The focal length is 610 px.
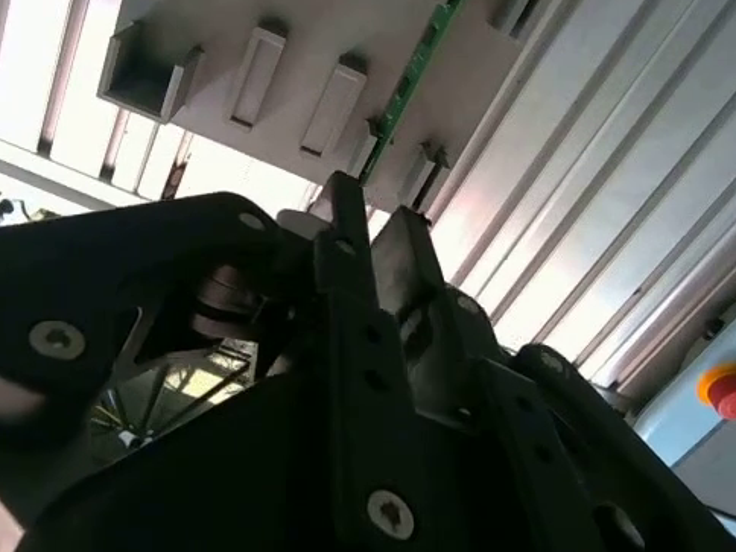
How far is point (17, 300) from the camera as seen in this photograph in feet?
0.240

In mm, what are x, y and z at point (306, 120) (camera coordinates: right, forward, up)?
(-36, 343, 89)

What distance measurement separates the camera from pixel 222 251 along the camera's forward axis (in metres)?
0.104

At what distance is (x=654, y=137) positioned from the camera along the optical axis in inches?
14.36

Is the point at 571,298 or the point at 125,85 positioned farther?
the point at 571,298

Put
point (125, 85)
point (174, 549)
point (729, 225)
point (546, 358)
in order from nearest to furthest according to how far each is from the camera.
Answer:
1. point (174, 549)
2. point (546, 358)
3. point (125, 85)
4. point (729, 225)

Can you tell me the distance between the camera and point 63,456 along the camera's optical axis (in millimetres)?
70

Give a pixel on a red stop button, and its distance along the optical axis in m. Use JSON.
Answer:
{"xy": [726, 390], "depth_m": 0.403}

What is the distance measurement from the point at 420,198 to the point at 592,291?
0.152 meters

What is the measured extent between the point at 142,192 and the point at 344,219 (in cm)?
28.3

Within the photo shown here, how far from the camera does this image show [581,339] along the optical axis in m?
0.448

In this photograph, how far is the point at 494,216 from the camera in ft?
1.285

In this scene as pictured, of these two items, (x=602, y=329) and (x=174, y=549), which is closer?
(x=174, y=549)

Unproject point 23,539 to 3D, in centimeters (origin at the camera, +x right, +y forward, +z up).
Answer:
(-3.3, 5.7, -2.6)

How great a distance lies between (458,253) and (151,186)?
0.670 feet

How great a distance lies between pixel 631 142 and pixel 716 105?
4.9cm

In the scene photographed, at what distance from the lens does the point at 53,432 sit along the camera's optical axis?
0.229 feet

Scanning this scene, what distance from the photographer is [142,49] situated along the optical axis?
31.9 cm
